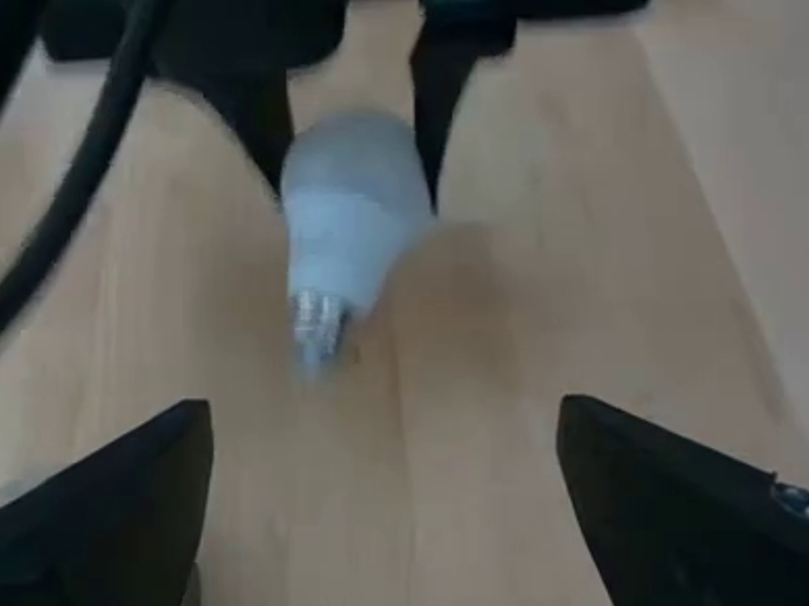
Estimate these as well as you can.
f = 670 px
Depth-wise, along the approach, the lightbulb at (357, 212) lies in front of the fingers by 12.8 cm.
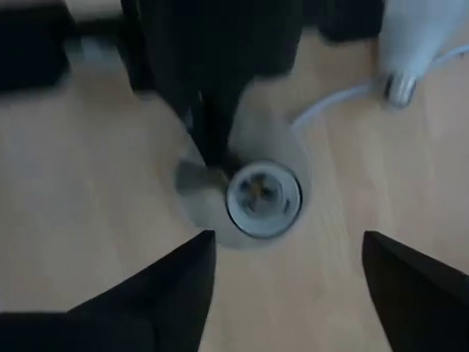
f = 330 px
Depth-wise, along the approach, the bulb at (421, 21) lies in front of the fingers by 13.9 cm.
